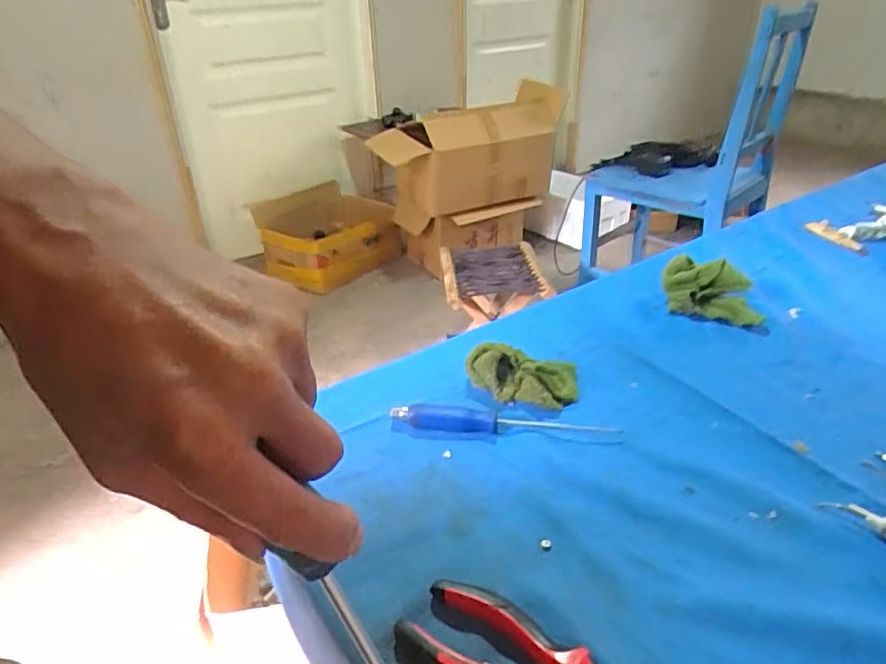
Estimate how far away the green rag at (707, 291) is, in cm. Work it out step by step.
Edge pixels: (665, 297), (764, 318)
Physical size across the line of sight ≈ 11.3 cm
Apparent size = √((764 − 665)² + (318 − 297)²) = 101 px
Focal length ≈ 620 px
Distance = focal length × physical size ÷ apparent size = 620 × 11.3 ÷ 101 = 69.4 cm
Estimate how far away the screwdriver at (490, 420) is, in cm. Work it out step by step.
Edge pixels: (389, 414), (620, 432)
Physical size across the line of sight ≈ 19.9 cm
Apparent size = √((620 − 389)² + (432 − 414)²) = 232 px
Distance = focal length × physical size ÷ apparent size = 620 × 19.9 ÷ 232 = 53.2 cm
